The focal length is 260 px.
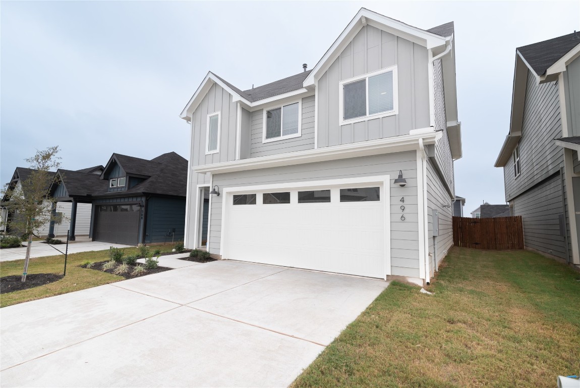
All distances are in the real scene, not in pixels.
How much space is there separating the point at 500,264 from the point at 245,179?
28.4 feet

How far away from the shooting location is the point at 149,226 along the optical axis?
42.5 ft

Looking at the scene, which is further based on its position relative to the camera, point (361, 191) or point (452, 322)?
point (361, 191)

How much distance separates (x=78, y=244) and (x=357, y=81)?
1510 centimetres

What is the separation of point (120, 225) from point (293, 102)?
11377 mm

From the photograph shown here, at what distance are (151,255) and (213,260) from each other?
1919mm

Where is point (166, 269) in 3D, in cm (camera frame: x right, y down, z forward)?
(-332, 203, 709)

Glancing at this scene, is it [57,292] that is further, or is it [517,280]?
[517,280]

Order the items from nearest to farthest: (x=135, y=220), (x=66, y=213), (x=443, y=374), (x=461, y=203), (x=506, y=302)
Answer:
(x=443, y=374), (x=506, y=302), (x=135, y=220), (x=66, y=213), (x=461, y=203)

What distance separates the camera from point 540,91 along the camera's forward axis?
9500mm

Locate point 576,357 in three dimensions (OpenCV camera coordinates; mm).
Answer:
(2933, 1677, 2697)

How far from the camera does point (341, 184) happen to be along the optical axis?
6496mm

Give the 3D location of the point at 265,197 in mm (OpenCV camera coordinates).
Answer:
(-756, 115, 7969)

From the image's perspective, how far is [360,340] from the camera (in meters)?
3.03

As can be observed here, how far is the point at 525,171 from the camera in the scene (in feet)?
40.7

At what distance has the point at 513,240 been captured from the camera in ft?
42.9

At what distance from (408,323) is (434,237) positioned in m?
3.31

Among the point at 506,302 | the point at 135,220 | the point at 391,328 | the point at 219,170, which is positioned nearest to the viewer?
the point at 391,328

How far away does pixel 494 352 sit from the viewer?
282 centimetres

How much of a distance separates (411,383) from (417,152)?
453 centimetres

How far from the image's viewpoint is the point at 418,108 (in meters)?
6.46

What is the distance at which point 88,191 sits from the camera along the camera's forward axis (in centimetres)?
1599
